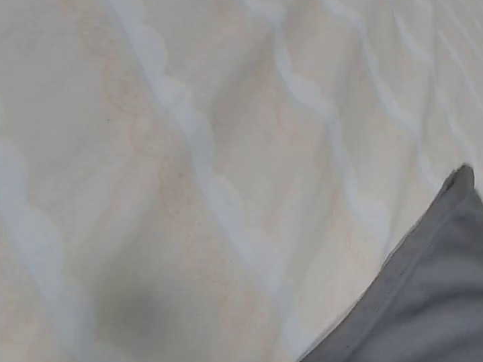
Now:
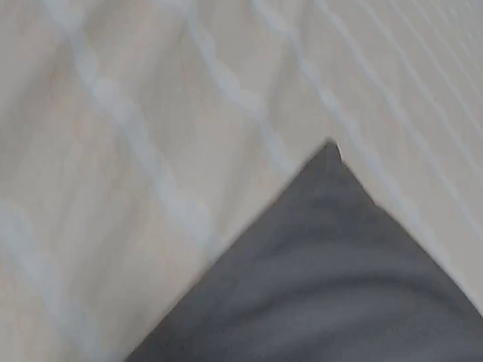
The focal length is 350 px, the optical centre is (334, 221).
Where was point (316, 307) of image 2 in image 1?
[456, 312]
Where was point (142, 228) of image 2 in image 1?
[334, 223]
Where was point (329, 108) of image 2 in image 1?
[456, 134]
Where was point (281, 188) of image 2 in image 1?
[430, 202]
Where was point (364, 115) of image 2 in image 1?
[479, 146]
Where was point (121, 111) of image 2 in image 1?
[316, 110]
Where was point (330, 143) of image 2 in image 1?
[466, 166]
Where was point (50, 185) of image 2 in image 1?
[258, 168]
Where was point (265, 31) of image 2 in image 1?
[410, 57]
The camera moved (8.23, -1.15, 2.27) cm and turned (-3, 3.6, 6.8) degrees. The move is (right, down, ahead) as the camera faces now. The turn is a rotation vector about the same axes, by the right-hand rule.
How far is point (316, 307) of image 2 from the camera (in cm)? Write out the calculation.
Same point in image 1: (456, 312)
Lens distortion: too large to triangulate
Depth ≈ 20.3 cm
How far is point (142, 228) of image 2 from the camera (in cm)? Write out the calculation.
Same point in image 1: (334, 223)
Lens distortion: too large to triangulate
Depth ≈ 15.8 cm
